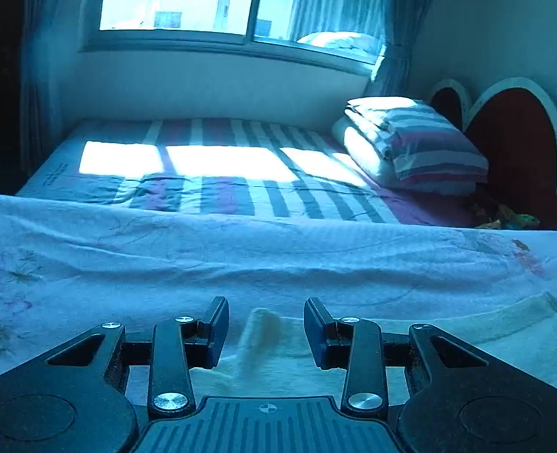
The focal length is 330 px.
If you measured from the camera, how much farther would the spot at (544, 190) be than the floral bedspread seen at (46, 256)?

I'd say 849 mm.

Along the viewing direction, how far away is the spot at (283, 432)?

55 mm from the camera.

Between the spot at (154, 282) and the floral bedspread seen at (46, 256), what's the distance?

Somewhere around 95 mm.

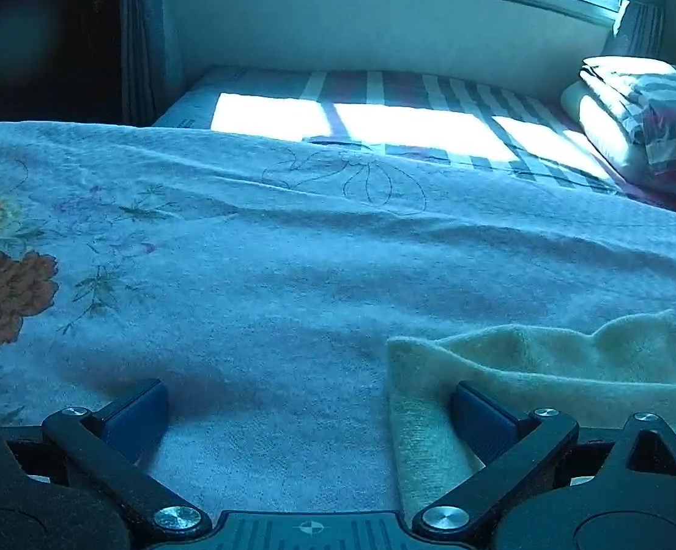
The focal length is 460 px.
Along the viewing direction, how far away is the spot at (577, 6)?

1367 mm from the camera.

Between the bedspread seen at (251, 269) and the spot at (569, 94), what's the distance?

Somewhere around 1650 mm.

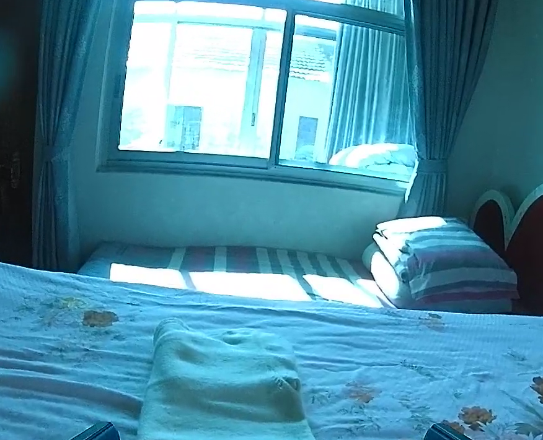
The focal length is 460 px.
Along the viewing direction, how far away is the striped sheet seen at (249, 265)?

2112 mm from the camera.

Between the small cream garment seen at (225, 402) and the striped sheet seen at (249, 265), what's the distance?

Somewhere around 1636 mm.

